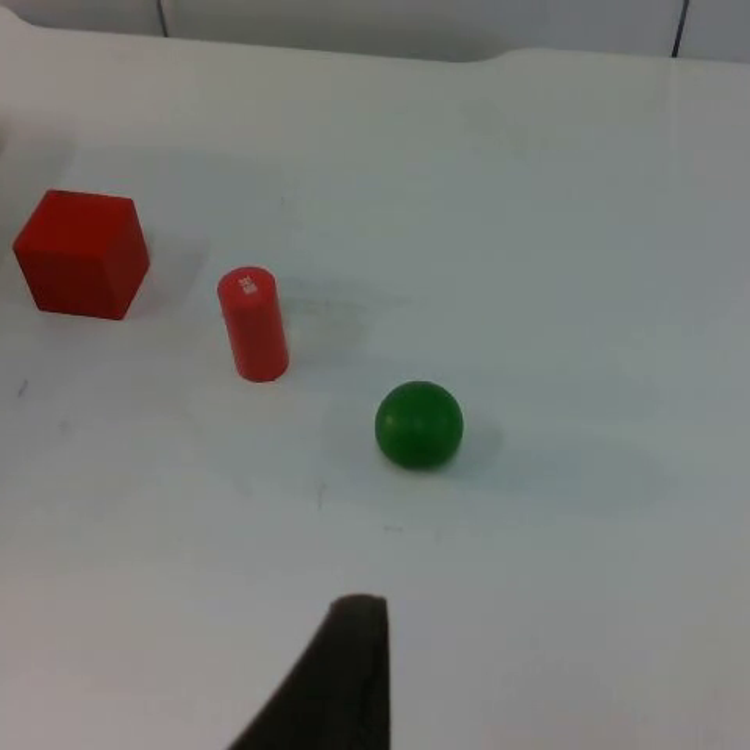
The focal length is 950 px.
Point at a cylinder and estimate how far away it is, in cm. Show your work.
Location: (255, 324)
Opposite edges: (227, 331), (282, 317)
Apparent size = sqrt((282 - 227)^2 + (331 - 317)^2) = 57 px
True size: about 2.8 cm
Depth = focal length * true size / apparent size = 950 * 2.8 / 57 = 46.7 cm
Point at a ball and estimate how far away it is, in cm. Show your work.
Location: (419, 424)
Opposite edges: (375, 426), (463, 426)
Apparent size = 463 - 375 = 88 px
True size: about 4.2 cm
Depth = focal length * true size / apparent size = 950 * 4.2 / 88 = 45.3 cm
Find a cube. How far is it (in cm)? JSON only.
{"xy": [82, 255], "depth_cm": 50.4}
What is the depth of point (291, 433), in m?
0.488
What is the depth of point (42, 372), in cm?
51.3
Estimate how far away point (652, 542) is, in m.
0.448
